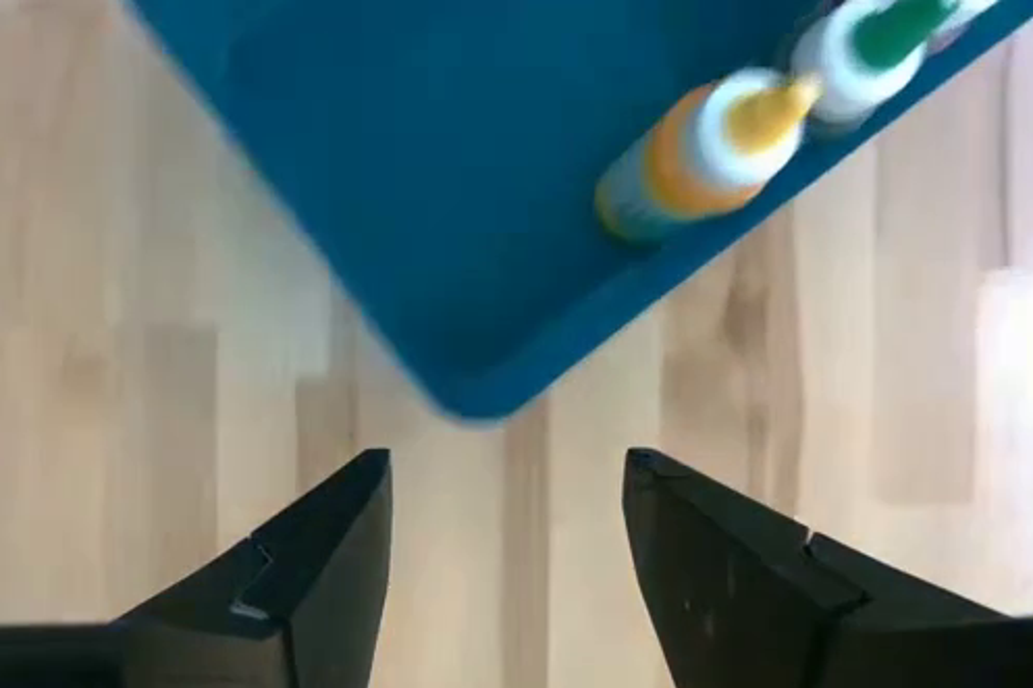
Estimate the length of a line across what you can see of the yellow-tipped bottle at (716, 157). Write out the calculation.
True size ≈ 3.2 cm
Endpoints: (671, 109), (752, 196)
Size in pixels = sqrt((752 - 671)^2 + (196 - 109)^2) = 119 px
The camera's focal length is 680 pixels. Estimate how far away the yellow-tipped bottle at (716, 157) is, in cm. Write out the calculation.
Depth = focal length * true size / size in pixels = 680 * 3.2 / 119 = 18.3 cm
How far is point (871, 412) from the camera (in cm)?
27.3
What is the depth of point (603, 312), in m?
0.261
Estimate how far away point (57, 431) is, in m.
0.261
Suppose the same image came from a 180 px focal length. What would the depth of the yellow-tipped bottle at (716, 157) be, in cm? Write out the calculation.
Depth = focal length * true size / size in pixels = 180 * 3.2 / 119 = 4.8 cm
